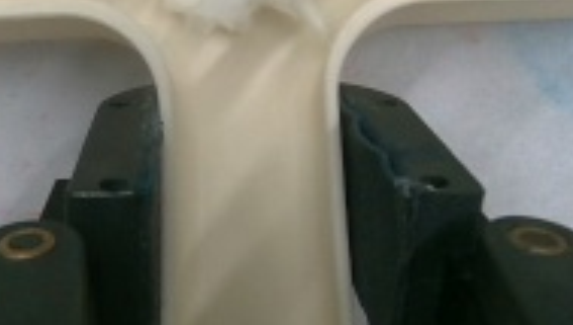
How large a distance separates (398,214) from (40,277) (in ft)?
0.125

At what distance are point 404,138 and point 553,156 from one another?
4.3 cm

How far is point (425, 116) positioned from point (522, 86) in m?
0.017

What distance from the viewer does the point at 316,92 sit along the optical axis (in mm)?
102

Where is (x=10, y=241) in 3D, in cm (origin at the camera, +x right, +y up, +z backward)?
(-2.8, -0.8, -6.5)

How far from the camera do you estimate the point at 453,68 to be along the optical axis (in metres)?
0.115

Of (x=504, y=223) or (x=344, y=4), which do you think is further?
(x=344, y=4)

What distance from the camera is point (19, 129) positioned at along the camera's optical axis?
110mm

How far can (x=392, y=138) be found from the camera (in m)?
0.083

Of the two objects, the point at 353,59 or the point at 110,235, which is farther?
the point at 353,59

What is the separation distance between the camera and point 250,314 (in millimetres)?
96

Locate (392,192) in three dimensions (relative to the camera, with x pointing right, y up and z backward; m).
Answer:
(0.012, -0.003, -0.075)

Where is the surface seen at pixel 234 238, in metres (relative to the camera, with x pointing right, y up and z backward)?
(-0.008, -0.011, -0.097)

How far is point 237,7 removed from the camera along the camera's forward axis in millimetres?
100

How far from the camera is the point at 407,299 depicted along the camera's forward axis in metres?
0.075

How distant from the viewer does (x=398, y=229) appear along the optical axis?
74 mm

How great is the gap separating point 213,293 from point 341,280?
0.73 inches

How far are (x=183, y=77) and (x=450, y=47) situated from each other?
0.150ft

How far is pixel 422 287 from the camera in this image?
75mm

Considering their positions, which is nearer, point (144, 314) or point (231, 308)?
point (144, 314)
